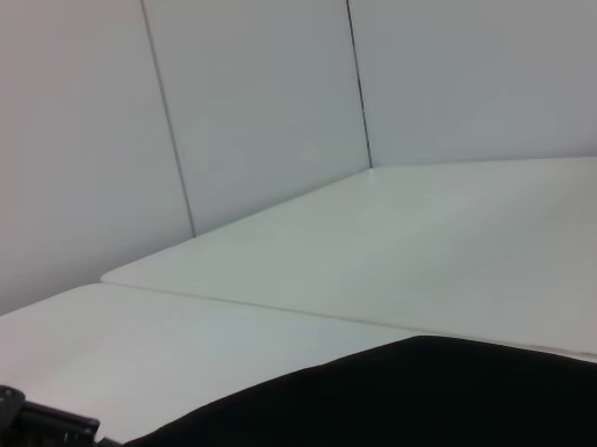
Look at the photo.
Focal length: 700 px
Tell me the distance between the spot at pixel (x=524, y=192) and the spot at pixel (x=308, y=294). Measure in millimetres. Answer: Approximately 369 mm
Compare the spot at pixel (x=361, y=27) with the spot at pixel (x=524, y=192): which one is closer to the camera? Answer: The spot at pixel (x=524, y=192)
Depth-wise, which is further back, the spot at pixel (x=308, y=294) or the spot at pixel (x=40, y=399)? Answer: The spot at pixel (x=308, y=294)
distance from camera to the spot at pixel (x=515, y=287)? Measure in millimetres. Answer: Approximately 561 mm
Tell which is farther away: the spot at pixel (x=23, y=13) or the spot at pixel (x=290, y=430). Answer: The spot at pixel (x=23, y=13)
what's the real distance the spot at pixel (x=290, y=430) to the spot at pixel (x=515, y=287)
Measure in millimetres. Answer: Approximately 254 mm
